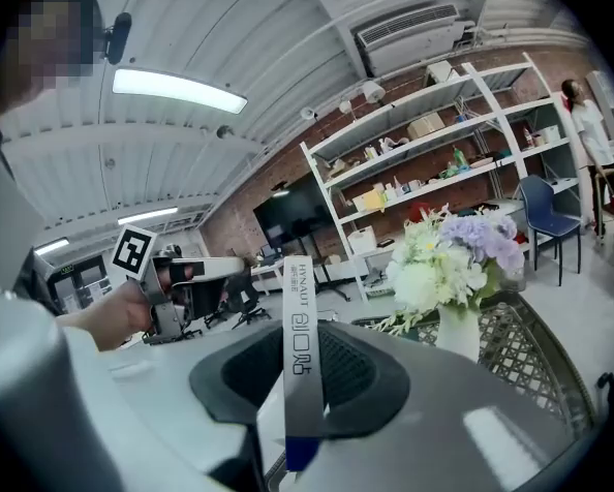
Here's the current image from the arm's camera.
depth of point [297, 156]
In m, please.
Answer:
About 2.28 metres.
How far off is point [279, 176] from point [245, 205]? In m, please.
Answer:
About 1.08 metres.
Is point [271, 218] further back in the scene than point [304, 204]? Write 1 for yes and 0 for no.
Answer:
1
